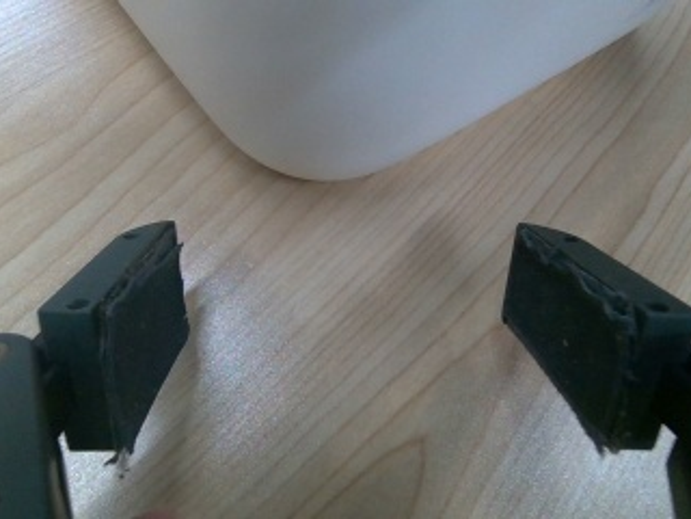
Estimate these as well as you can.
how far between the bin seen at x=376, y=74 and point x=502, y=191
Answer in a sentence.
The estimated distance from point x=502, y=191 to the bin seen at x=376, y=74 is 2.4 inches.

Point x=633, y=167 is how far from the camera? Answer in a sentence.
Point x=633, y=167 is at a depth of 5.9 inches.

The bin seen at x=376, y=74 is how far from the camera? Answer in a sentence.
The bin seen at x=376, y=74 sits 3.7 inches from the camera.

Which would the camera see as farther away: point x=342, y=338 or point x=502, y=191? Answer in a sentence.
Of point x=342, y=338 and point x=502, y=191, the camera is farther from point x=502, y=191.

